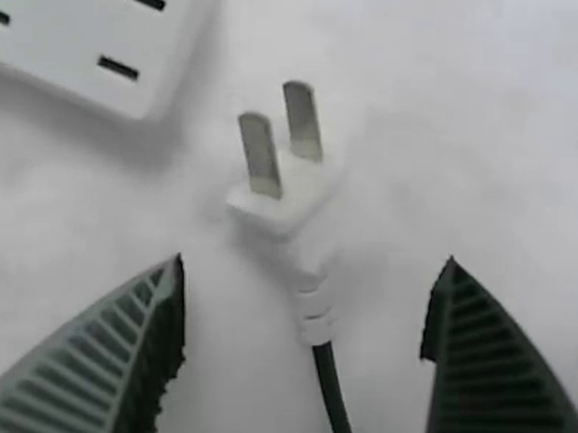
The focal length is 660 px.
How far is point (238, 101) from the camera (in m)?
0.133
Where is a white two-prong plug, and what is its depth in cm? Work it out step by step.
Location: (285, 203)
Opposite edges: (232, 208), (338, 216)
Size in the image = √((338 - 232)² + (216 - 208)²) = 106 px
Real size ≈ 2.3 cm
Depth = focal length · real size / size in the image = 660 · 2.3 / 106 = 14.3 cm
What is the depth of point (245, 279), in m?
0.144
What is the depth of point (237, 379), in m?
0.150
